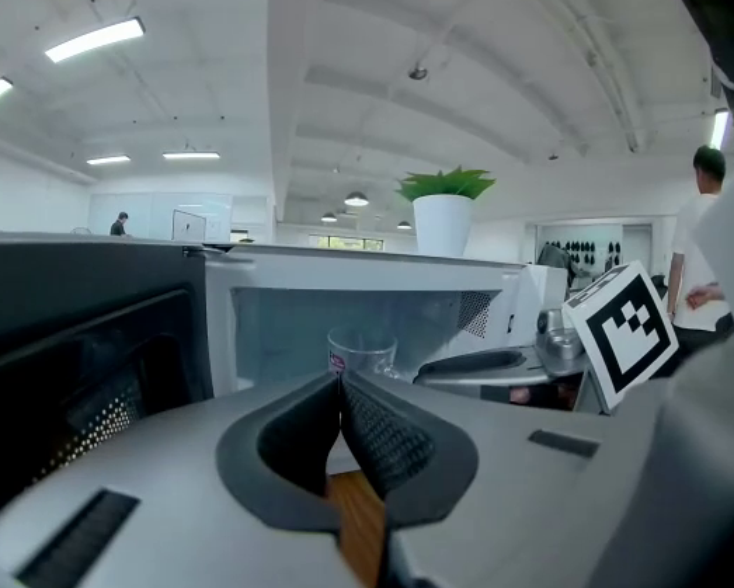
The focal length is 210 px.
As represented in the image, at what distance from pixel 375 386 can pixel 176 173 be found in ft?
22.643

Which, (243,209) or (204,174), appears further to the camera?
(243,209)

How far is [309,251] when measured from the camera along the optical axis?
14.9cm

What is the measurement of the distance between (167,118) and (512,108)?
23.635 ft

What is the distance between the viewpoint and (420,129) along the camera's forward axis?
3968 millimetres

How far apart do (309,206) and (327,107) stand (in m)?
4.572

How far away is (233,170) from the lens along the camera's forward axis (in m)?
4.396

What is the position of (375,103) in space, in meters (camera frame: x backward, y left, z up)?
(-3.103, -0.265, 3.566)

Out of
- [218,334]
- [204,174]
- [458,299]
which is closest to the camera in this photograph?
[218,334]

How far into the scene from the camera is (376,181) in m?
6.521

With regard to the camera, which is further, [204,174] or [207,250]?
[204,174]

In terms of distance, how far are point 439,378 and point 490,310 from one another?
14.6 cm

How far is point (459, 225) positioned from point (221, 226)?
20.708 feet

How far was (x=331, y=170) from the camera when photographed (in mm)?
5881

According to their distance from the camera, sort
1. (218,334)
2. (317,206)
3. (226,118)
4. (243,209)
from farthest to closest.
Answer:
(317,206) → (243,209) → (226,118) → (218,334)

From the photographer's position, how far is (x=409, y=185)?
358mm

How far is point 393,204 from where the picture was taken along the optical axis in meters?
7.566

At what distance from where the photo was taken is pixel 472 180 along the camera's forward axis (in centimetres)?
31.5

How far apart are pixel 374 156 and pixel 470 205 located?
19.800 feet

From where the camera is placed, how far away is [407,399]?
83mm

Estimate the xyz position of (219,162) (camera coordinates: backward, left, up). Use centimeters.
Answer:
(-411.8, 381.3, 342.6)

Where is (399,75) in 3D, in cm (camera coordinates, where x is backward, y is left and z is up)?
(-240.7, -64.7, 347.9)

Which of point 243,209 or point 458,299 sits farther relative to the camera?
point 243,209
